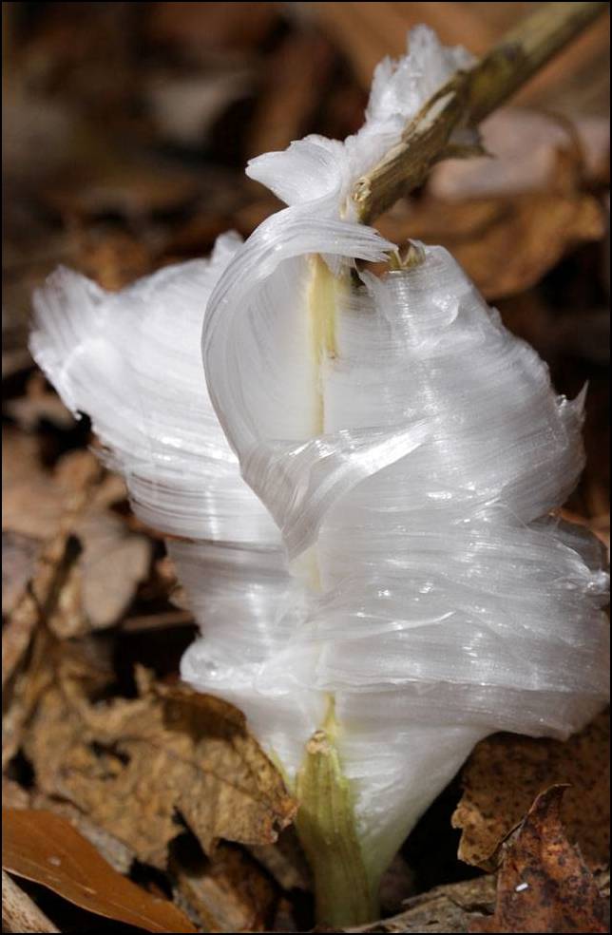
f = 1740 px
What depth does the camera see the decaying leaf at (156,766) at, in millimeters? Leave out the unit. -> 228
